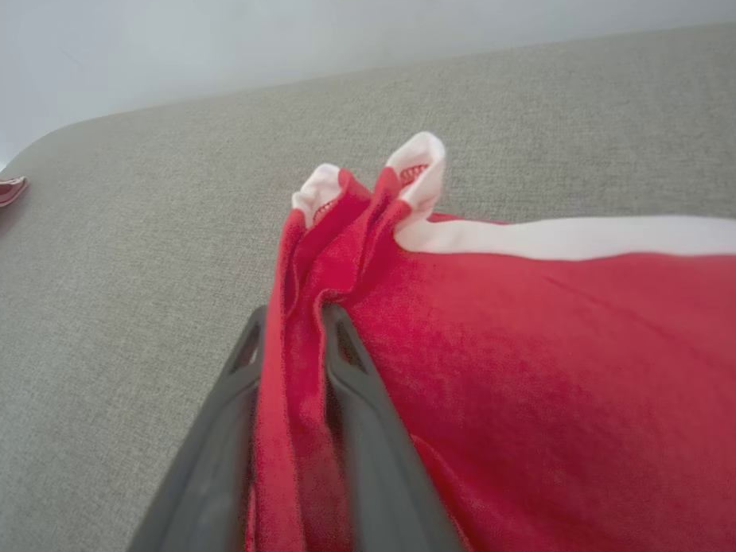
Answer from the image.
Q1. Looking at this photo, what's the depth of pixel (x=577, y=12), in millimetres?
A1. about 353 mm

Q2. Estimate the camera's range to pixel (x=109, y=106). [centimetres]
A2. about 57.3 cm

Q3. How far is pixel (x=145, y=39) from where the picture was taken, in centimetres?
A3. about 46.7 cm

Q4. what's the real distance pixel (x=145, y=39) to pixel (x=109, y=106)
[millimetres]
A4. about 166 mm

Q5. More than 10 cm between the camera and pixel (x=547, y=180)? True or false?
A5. true

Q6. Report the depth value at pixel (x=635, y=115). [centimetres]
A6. about 18.8 cm

